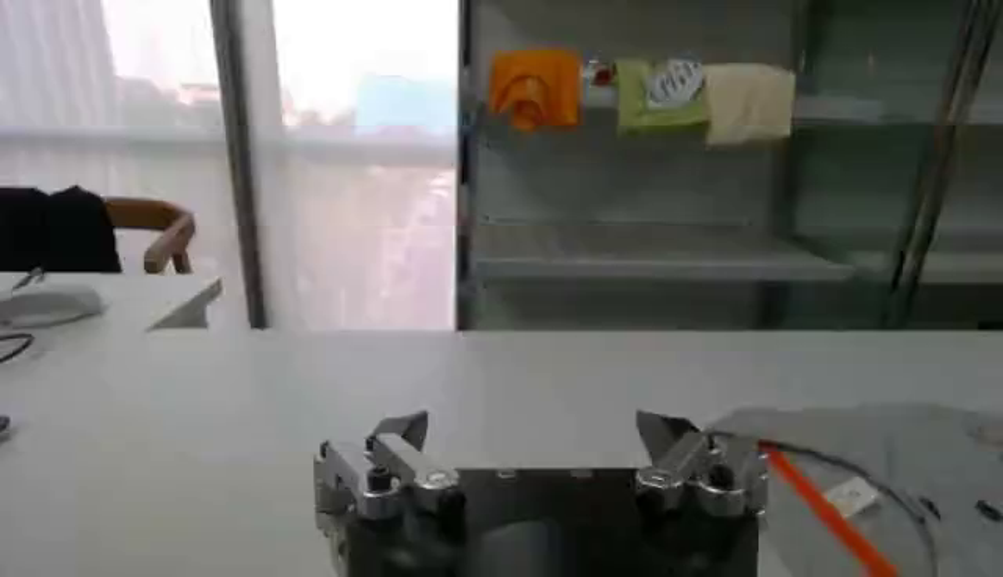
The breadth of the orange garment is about 18.0 cm.
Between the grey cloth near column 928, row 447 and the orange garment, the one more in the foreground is the grey cloth.
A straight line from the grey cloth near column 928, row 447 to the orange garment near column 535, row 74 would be 87.1 cm long.
